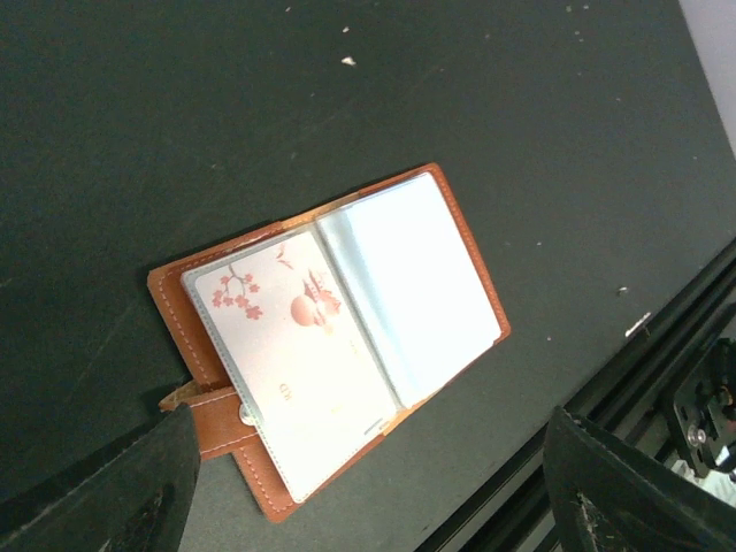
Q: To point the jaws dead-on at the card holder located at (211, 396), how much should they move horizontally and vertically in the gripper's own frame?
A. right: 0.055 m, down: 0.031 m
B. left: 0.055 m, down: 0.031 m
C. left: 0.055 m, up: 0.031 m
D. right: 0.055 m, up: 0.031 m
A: B
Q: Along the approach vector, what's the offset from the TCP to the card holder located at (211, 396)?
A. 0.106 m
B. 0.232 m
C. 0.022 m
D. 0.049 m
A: D
